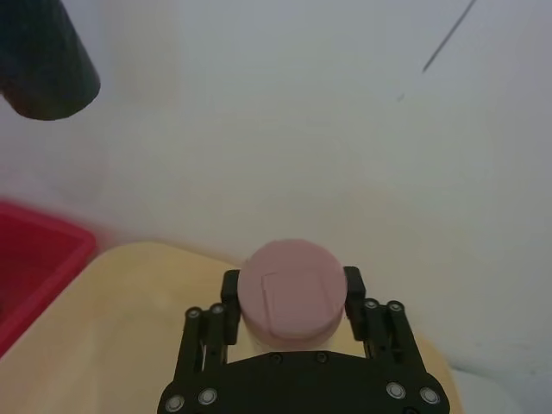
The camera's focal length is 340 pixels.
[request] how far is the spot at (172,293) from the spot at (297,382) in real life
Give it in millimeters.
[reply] My estimate is 257mm.
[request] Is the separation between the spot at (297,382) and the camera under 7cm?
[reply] no
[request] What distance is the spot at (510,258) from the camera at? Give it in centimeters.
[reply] 27.9cm.
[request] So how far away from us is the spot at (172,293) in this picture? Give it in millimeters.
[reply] Roughly 331mm from the viewpoint.
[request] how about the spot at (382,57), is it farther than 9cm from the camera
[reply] yes
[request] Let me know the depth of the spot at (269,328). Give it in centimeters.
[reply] 14.0cm, roughly.
